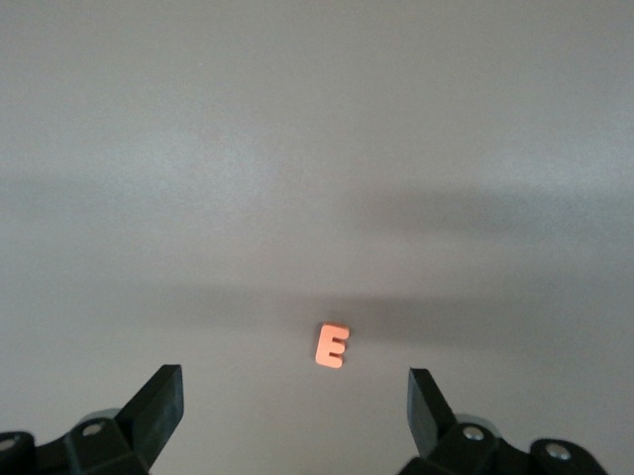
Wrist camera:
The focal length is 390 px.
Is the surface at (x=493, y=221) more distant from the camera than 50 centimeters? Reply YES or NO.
NO
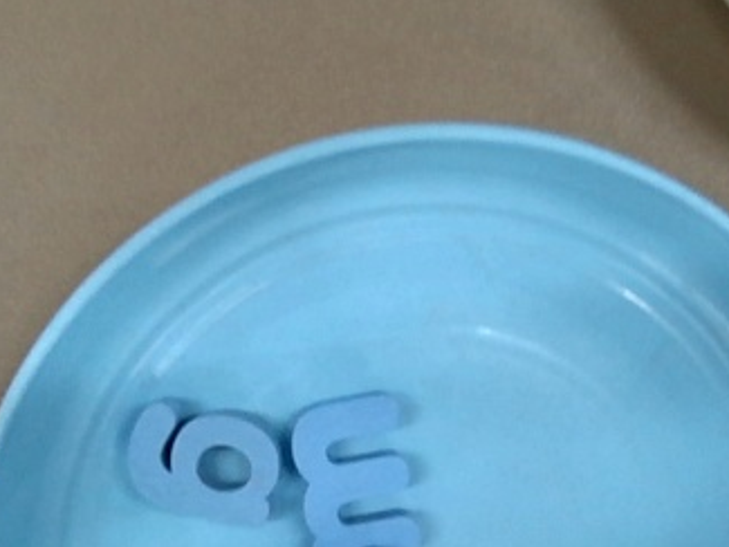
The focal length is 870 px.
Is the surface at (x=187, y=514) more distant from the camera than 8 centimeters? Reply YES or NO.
YES
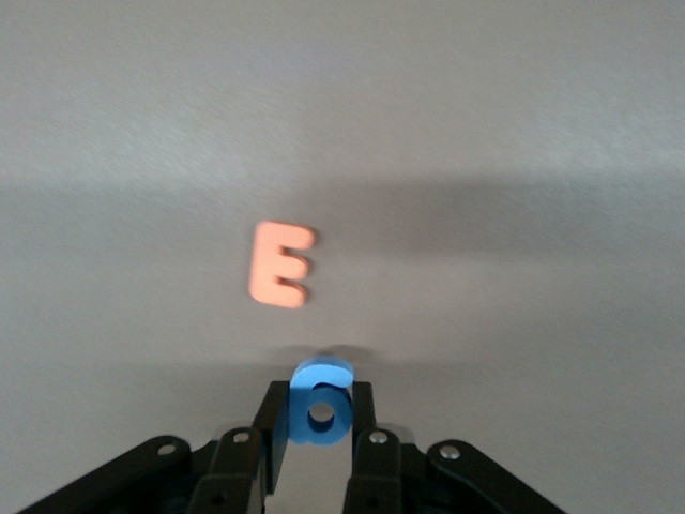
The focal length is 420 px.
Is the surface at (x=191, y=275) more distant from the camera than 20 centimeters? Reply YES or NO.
NO
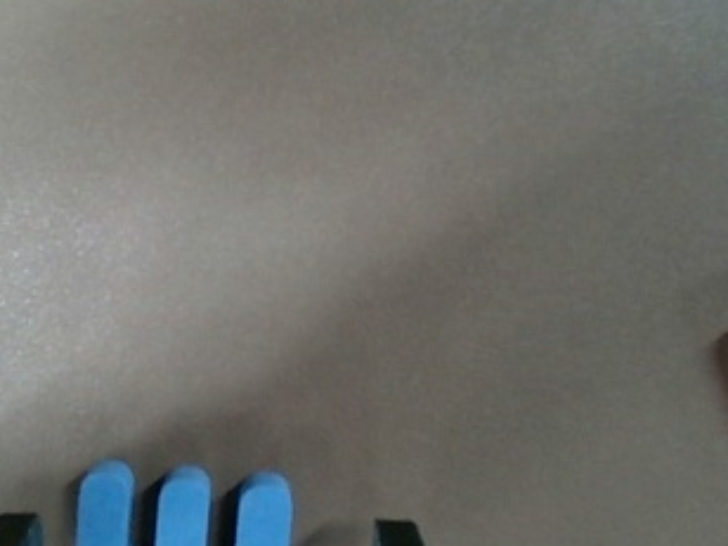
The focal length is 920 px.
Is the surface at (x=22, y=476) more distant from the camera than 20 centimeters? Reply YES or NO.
NO
